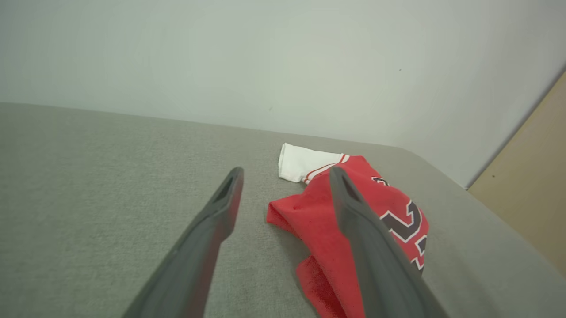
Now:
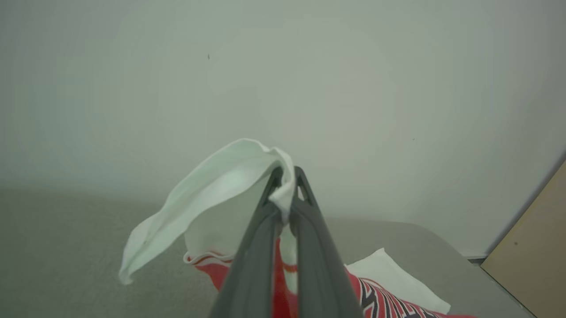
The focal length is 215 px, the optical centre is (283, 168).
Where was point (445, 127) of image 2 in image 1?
[431, 47]
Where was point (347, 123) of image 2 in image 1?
[338, 44]
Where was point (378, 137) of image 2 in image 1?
[368, 58]
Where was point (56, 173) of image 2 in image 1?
[81, 105]
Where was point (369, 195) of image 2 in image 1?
[360, 118]
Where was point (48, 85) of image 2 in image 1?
[63, 18]
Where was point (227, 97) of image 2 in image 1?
[225, 21]
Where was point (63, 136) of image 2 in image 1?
[82, 69]
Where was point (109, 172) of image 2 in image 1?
[127, 101]
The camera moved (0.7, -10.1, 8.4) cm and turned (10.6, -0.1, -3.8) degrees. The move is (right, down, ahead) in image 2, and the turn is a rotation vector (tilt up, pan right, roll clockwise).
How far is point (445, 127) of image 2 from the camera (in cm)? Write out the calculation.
Match in image 1: (431, 47)
Lens distortion: too large to triangulate
Estimated depth ≈ 62.9 cm
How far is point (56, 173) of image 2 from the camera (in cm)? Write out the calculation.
Match in image 1: (81, 105)
Lens distortion: too large to triangulate
Estimated depth ≈ 43.8 cm
